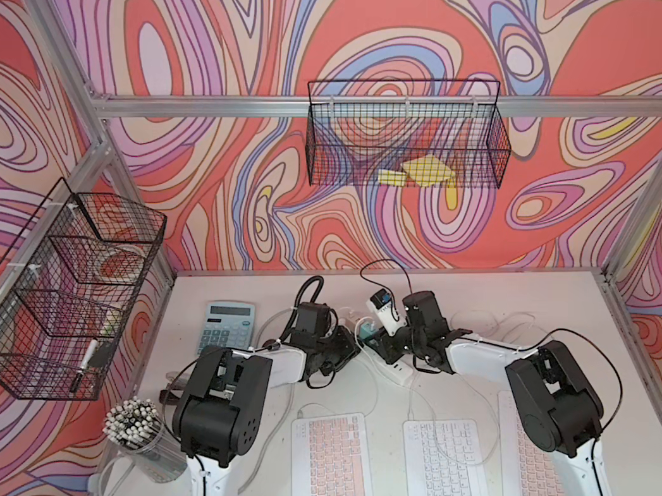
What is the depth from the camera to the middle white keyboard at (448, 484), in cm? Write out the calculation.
Edges: (409, 487), (487, 482)
Real size ≈ 14.8 cm
Size in pixels = √((487 − 409)² + (487 − 482)²) = 78 px
Focal length ≈ 460 px
Distance = focal length × real size / size in pixels = 460 × 14.8 / 78 = 87.3 cm
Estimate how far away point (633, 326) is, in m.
1.18
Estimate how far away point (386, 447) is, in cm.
92.5
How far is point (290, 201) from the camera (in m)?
1.11
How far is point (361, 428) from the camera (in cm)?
94.3
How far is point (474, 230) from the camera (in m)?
1.18
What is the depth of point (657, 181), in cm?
104.4
